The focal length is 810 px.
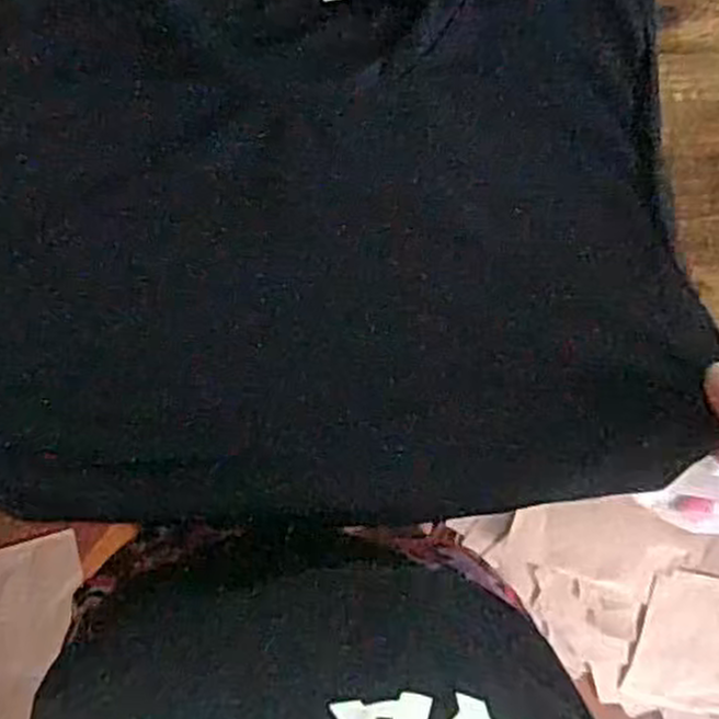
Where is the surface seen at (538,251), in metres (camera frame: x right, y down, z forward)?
(0.115, -0.071, 0.525)

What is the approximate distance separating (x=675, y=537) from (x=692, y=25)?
0.96 m

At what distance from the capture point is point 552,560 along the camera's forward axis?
1.40 metres

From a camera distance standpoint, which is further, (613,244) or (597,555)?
(597,555)

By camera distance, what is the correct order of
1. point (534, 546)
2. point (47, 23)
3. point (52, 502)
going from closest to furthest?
point (47, 23)
point (52, 502)
point (534, 546)

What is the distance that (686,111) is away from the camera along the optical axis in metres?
0.64

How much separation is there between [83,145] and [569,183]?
0.30 meters

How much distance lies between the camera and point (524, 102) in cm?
49.1

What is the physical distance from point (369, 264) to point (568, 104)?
0.16 metres

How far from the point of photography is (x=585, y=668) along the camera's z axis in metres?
1.43

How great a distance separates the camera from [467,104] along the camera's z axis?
1.616 ft

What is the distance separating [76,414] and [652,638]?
3.976 ft

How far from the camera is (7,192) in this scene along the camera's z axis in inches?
18.01

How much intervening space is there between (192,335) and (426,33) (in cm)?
24.0

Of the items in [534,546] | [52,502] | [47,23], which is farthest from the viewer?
[534,546]

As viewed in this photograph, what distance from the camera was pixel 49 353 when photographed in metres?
0.48

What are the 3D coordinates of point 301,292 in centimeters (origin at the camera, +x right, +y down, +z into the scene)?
(-3.9, -4.6, 53.1)

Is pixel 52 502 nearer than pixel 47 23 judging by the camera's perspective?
No

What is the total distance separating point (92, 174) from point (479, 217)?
0.24m

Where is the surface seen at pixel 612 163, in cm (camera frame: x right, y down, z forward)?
(15.4, -12.1, 49.4)

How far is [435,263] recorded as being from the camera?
0.53 meters

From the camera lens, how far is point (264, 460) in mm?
544

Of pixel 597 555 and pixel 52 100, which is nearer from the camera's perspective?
pixel 52 100
